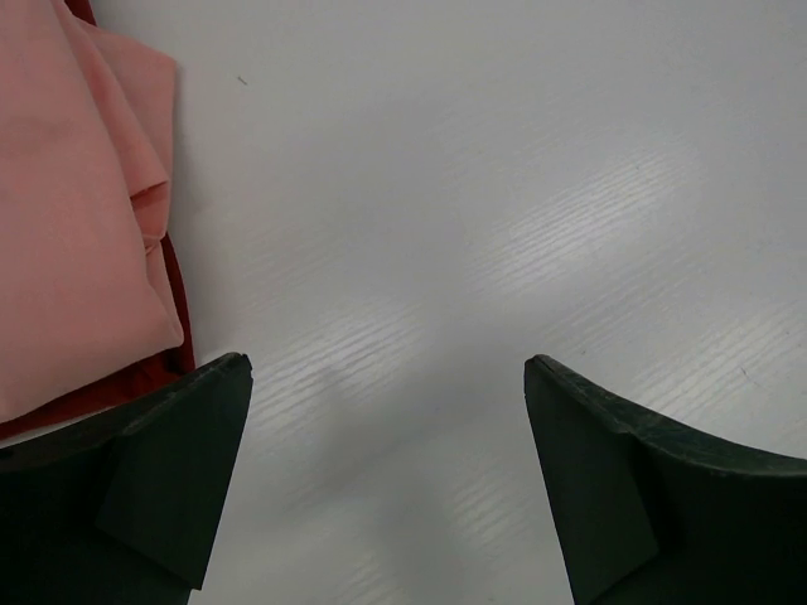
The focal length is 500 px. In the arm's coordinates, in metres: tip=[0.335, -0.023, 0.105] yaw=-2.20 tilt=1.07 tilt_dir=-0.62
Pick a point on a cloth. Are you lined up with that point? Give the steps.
Cloth: at (85, 119)
Where the gripper would land if lowered vertically: (398, 376)
Offset right in the image ≈ -0.119 m
Offset up in the image ≈ 0.096 m
Image right, in the arm's axes = (cos(yaw), sin(yaw)) = (cos(-2.20), sin(-2.20)) = (-0.589, -0.808)
Image up, in the arm's axes = (-sin(yaw), cos(yaw)) = (0.808, -0.589)
Move = offset right × image right + offset up × image up = -0.119 × (-0.589, -0.808) + 0.096 × (0.808, -0.589) = (0.148, 0.040) m
Target = tip + move = (0.335, -0.023) + (0.148, 0.040) = (0.483, 0.017) m
Distance to move = √(0.148² + 0.040²) = 0.153 m
Lined up (within 0.02 m)? 0.153 ≥ 0.02, so no
